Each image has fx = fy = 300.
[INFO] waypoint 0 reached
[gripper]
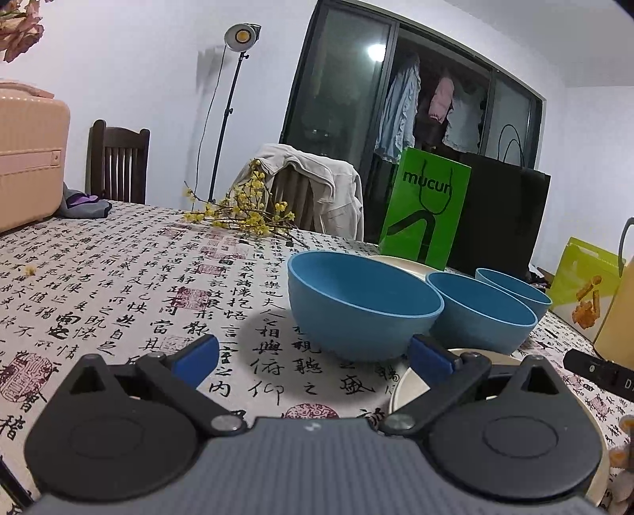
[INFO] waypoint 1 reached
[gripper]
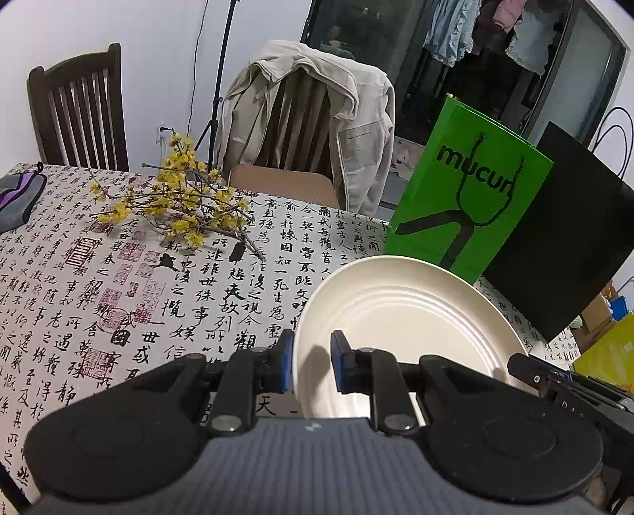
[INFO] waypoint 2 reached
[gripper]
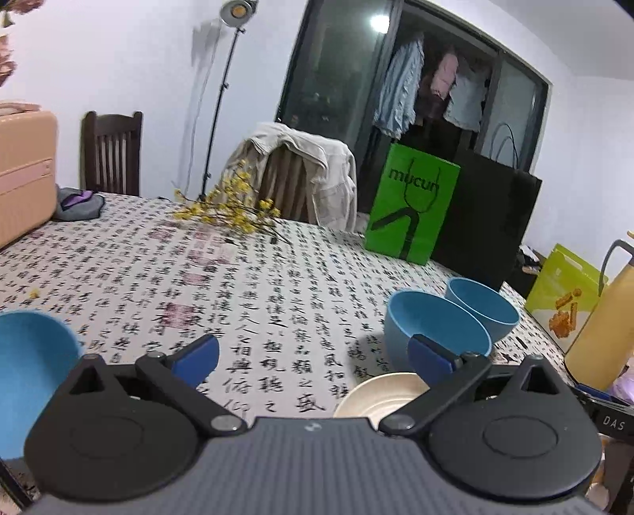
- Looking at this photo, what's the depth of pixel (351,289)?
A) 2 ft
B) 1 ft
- A
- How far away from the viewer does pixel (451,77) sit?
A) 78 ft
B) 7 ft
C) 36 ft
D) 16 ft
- B
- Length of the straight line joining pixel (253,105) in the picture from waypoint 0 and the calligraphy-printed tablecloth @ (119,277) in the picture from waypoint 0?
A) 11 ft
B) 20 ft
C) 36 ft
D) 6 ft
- D
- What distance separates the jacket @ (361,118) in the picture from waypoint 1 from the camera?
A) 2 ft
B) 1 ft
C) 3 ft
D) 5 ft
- C
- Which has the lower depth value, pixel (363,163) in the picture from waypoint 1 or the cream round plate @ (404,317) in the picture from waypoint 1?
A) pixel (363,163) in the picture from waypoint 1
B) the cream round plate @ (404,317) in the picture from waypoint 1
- B
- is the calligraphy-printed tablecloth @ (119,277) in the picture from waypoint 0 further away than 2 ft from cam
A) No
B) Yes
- A
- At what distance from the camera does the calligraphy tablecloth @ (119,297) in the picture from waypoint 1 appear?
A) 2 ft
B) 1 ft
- B
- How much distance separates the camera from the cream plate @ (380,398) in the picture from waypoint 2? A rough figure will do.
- 1 ft
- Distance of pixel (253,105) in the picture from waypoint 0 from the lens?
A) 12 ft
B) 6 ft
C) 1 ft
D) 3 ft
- B
